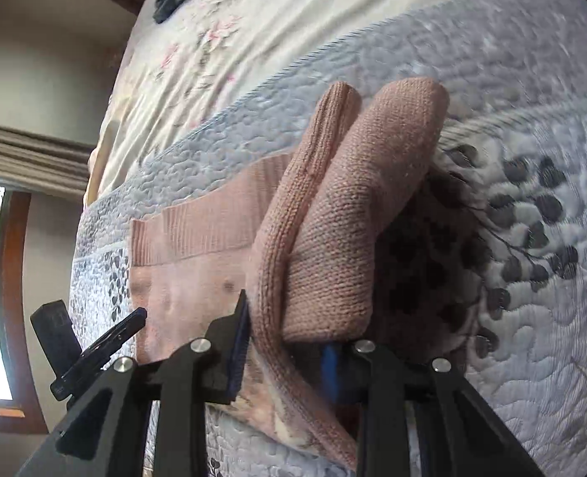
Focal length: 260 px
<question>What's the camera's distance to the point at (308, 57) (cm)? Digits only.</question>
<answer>25.4</answer>
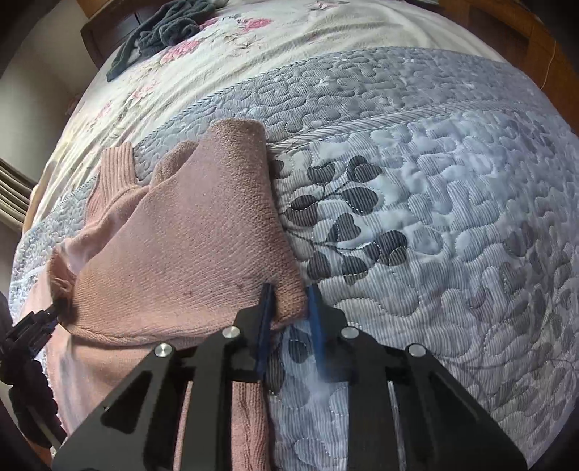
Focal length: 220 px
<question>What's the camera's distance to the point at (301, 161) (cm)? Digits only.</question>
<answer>16.2</answer>
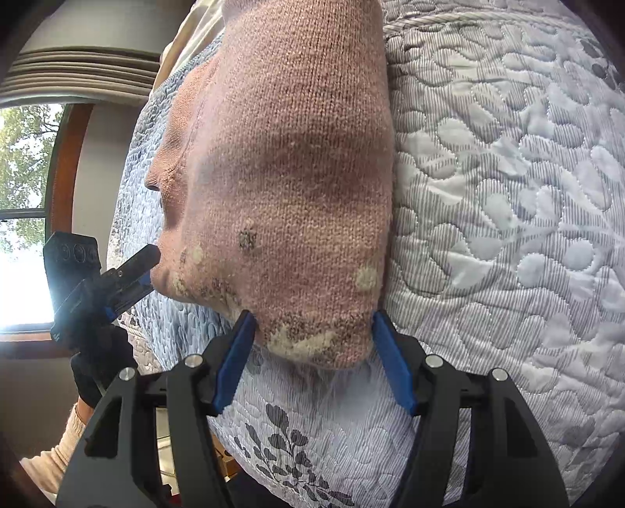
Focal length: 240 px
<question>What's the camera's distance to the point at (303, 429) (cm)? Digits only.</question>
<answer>16.3</answer>
